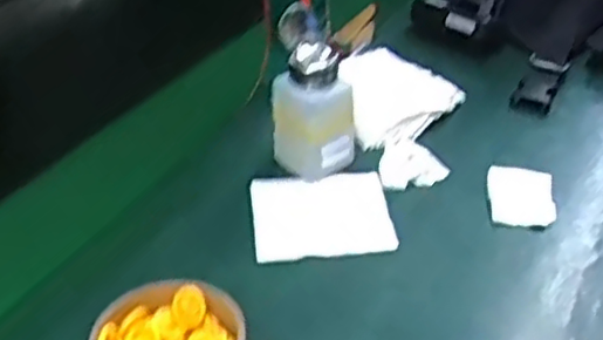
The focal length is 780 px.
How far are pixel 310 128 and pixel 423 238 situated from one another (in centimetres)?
12.1

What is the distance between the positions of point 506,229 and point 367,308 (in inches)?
5.48

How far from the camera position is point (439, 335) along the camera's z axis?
49.2 centimetres

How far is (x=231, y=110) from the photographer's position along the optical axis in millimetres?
673

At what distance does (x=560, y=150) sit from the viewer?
65.0 cm

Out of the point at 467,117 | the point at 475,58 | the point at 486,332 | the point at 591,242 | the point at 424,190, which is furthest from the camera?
the point at 475,58

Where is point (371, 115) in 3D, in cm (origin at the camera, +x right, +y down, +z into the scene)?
(6.5, -5.0, 71.8)

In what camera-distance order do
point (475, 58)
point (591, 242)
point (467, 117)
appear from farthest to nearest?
point (475, 58)
point (467, 117)
point (591, 242)

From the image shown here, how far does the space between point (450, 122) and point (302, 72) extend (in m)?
0.168

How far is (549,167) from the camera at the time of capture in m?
0.634

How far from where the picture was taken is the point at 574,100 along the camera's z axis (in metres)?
0.723

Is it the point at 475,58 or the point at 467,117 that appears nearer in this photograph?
the point at 467,117

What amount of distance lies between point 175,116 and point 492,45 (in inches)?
12.78

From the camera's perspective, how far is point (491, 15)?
76.3cm

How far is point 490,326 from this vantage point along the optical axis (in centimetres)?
50.0

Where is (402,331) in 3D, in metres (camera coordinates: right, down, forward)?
(0.065, 0.104, 0.498)

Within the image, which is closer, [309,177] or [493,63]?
[309,177]

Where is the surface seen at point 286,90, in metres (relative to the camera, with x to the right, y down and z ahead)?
(-0.011, -0.060, 0.596)

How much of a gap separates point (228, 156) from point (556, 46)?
0.368m

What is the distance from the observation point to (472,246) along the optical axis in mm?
568

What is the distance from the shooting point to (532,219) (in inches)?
22.93

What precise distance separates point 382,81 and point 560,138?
176mm

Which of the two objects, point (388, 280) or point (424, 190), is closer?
point (388, 280)
